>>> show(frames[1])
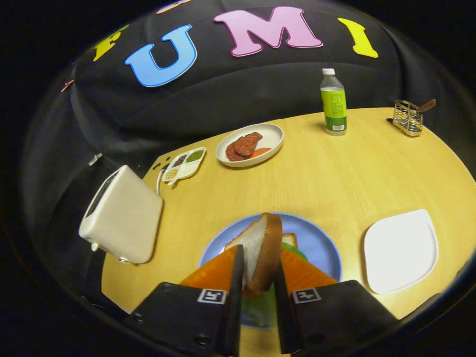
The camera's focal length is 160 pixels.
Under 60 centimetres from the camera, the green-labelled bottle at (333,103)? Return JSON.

{"result": true}

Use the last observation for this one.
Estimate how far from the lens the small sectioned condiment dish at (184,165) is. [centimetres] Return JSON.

{"result_cm": 53.1}

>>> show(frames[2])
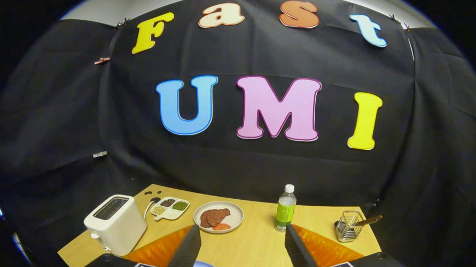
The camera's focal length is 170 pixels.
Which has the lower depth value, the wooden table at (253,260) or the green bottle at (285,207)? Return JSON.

{"result": "wooden table"}

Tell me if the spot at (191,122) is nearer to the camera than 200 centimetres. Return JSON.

{"result": true}

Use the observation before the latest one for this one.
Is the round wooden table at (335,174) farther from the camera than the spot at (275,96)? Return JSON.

{"result": false}

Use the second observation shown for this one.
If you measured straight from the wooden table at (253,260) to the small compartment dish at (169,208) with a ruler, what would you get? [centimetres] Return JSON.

{"result_cm": 45.6}

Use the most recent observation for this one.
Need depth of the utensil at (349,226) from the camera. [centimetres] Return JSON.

{"result_cm": 41.4}

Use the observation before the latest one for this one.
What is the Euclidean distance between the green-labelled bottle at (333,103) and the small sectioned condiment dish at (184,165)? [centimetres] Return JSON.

{"result_cm": 49.2}

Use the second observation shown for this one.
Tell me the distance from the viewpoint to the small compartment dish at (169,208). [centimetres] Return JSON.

{"result_cm": 67.2}

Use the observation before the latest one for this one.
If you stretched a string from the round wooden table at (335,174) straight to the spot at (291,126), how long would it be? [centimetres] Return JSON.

{"result_cm": 29.2}

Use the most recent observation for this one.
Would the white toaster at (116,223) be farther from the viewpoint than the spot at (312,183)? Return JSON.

{"result": false}

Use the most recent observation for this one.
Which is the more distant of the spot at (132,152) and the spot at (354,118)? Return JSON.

{"result": "spot at (132,152)"}

